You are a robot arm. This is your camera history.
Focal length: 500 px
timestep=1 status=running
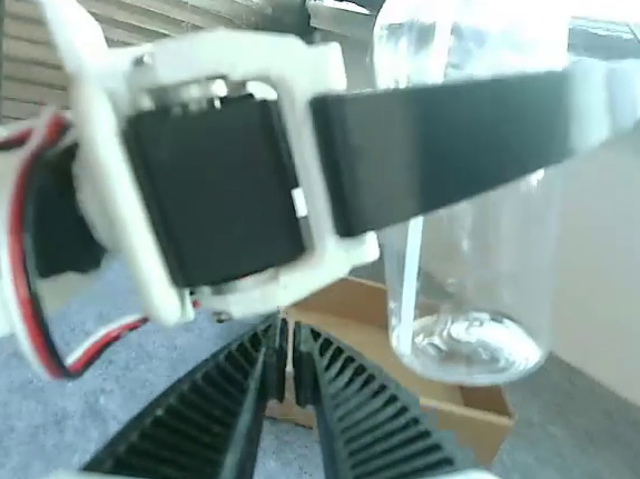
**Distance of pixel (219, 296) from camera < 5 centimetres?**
No.

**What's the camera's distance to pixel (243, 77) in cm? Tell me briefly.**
The depth at pixel (243, 77) is 7.6 centimetres.

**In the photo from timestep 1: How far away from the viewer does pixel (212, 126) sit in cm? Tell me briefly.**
The photo places pixel (212, 126) at a depth of 7.6 centimetres.

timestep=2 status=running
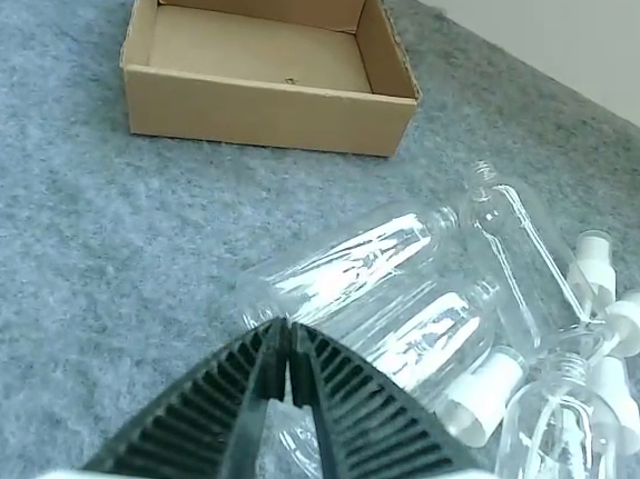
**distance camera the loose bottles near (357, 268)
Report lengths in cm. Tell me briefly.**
The loose bottles near (357, 268) sit 24.3 centimetres from the camera.

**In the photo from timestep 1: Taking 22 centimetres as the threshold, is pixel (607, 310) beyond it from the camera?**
Yes.

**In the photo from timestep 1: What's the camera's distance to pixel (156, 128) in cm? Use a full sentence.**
Seen from the camera, pixel (156, 128) lies at a depth of 7.5 centimetres.

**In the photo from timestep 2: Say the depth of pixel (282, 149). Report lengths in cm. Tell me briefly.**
Pixel (282, 149) lies at roughly 28.6 centimetres from the camera.

